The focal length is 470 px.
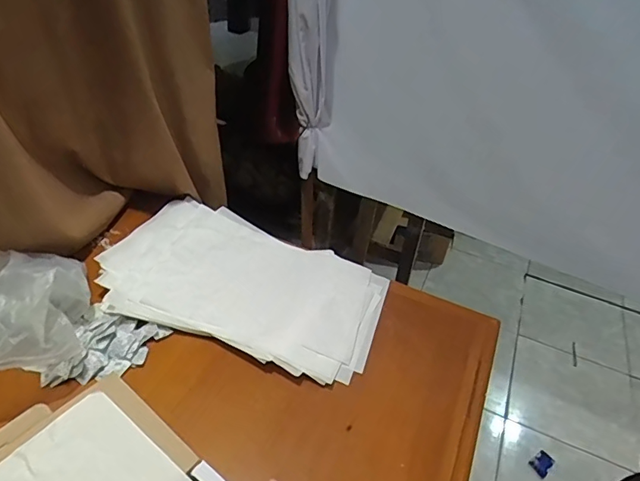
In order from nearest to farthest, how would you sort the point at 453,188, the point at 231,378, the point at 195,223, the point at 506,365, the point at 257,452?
the point at 257,452 → the point at 231,378 → the point at 195,223 → the point at 453,188 → the point at 506,365

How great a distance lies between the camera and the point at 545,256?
1.02 m

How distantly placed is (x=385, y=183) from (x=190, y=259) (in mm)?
521

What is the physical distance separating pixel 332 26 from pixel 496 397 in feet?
4.07

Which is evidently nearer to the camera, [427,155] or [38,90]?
[38,90]

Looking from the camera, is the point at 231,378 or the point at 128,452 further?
the point at 231,378

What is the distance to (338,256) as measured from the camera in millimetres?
870

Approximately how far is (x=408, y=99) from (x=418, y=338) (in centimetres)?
54.3

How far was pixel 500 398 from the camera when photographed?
1.54m

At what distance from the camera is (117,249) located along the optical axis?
0.82 m

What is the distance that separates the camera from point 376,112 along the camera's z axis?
1.14 metres

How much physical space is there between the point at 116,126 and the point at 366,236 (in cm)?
108.2

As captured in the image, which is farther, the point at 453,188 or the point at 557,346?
the point at 557,346

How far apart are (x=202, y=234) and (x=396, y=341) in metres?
0.40

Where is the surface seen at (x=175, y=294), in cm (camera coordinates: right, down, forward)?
(-23.0, 8.6, 74.9)

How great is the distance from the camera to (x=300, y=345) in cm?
70.2

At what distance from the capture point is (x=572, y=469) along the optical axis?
52.58 inches

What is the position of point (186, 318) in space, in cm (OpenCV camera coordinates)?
(-20.5, 11.9, 72.3)

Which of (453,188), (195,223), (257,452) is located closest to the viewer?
(257,452)

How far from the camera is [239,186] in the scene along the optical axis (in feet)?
6.31

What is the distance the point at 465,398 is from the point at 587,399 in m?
1.12

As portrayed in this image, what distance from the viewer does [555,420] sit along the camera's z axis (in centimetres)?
149.3

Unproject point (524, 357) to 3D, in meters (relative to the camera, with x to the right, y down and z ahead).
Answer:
(0.732, 0.417, 1.684)
